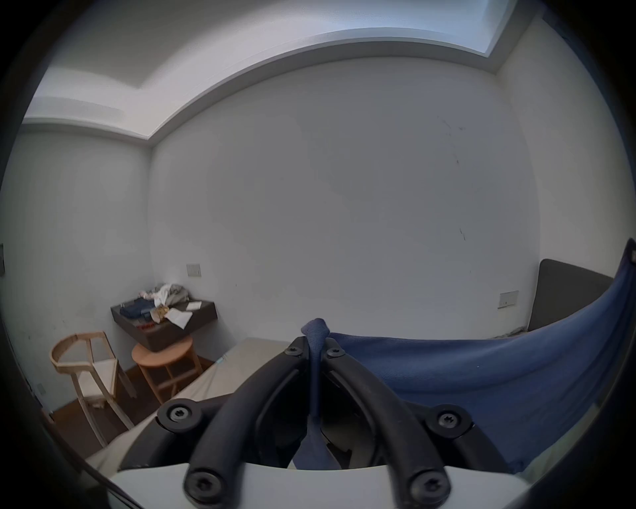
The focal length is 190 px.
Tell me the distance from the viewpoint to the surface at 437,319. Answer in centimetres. roughly 87.8 centimetres
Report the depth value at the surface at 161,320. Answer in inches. roughly 33.8 inches
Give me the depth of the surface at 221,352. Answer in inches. roughly 53.2 inches
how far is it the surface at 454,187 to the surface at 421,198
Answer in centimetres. roughly 20.5 centimetres
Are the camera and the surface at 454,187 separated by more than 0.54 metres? yep
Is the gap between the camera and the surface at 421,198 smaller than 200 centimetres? yep
